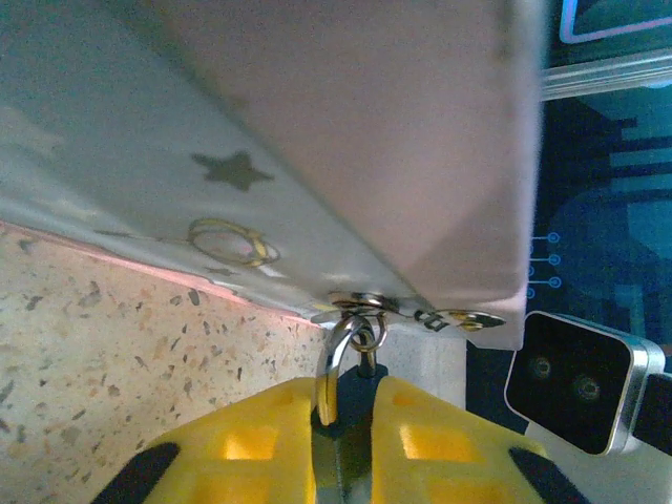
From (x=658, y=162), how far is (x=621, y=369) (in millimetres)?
660

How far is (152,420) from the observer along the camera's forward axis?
8.9 centimetres

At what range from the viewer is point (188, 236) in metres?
0.071

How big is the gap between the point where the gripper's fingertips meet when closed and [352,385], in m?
0.004

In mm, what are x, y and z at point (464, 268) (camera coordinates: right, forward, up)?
(23, 72, -3)

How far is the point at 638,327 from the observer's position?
1.928 ft

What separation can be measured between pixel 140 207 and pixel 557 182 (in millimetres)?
744

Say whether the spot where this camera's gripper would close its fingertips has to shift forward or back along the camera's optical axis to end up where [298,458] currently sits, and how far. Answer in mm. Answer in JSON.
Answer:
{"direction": "back", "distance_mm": 32}

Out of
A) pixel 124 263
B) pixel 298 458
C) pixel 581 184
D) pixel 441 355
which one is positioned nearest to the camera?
pixel 298 458

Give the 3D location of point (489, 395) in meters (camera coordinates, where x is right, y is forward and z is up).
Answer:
(0.242, 0.639, -0.226)

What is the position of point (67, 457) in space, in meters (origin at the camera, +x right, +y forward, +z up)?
(-0.048, 0.072, -0.037)

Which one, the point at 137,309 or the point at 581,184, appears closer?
the point at 137,309

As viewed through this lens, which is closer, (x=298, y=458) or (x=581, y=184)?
(x=298, y=458)

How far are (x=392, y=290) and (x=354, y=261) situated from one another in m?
0.018

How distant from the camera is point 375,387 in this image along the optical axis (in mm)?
88

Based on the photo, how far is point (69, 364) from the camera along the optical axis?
0.072 meters

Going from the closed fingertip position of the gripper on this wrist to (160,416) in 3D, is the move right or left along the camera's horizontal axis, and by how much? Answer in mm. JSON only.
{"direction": "left", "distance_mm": 40}

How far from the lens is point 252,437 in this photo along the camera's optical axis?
2.81 inches

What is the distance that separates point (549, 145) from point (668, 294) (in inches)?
11.50

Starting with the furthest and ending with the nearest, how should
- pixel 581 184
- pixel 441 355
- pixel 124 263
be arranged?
pixel 581 184 > pixel 441 355 > pixel 124 263

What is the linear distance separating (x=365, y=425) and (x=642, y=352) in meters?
0.106

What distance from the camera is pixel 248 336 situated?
4.75 inches

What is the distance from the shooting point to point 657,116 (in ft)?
2.097

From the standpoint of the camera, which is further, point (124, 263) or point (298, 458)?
point (124, 263)

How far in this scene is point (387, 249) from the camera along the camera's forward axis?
0.067 metres

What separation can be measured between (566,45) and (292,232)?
0.757 meters

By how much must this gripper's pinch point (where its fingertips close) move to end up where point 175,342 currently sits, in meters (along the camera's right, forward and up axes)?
(-0.039, 0.002, 0.013)
